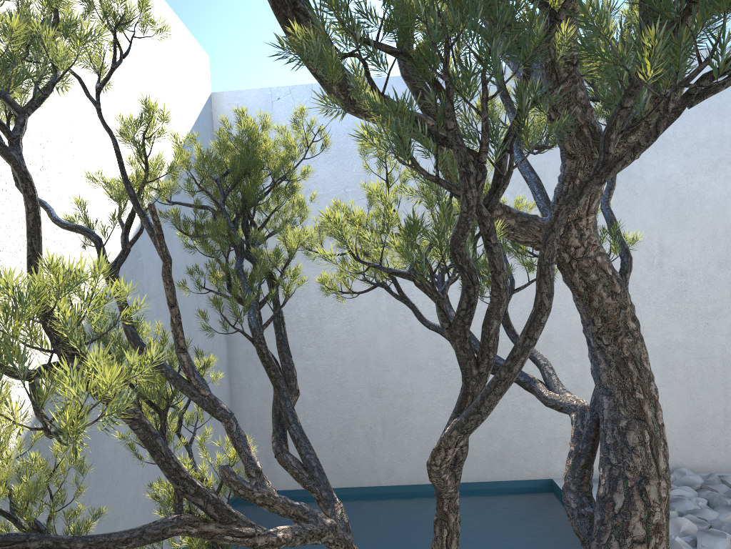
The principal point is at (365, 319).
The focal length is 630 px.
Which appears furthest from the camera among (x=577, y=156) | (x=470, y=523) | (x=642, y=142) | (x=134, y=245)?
(x=470, y=523)

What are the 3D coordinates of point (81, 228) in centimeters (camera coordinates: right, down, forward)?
(-63, -20, 140)

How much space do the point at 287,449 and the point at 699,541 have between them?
7.53 feet

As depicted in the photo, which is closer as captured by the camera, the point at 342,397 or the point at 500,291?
the point at 500,291

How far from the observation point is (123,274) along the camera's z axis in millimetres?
2829

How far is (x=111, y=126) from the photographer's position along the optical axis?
2.80 meters

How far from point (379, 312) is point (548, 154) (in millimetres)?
1535

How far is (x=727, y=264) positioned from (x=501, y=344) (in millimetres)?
1541

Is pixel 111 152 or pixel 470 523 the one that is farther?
pixel 470 523

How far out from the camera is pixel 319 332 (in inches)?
169

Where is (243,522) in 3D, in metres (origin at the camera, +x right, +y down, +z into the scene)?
(-0.21, 0.35, 1.10)

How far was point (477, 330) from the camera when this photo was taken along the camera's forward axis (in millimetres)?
4230

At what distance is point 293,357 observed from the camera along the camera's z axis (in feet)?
14.2

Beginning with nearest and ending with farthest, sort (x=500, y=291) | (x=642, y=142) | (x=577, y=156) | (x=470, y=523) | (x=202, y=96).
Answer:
(x=642, y=142) < (x=500, y=291) < (x=577, y=156) < (x=470, y=523) < (x=202, y=96)

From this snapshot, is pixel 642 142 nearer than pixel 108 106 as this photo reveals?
Yes

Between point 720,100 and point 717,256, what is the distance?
1014 millimetres

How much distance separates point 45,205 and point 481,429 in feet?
10.9

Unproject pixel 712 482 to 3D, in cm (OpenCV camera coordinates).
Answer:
(210, 98, 382)

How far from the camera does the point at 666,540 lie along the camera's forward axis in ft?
4.12

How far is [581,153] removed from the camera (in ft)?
4.01

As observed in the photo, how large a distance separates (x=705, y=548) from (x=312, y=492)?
224 centimetres

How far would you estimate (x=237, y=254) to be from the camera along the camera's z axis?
1.78 meters

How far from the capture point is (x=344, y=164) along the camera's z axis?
14.0 ft
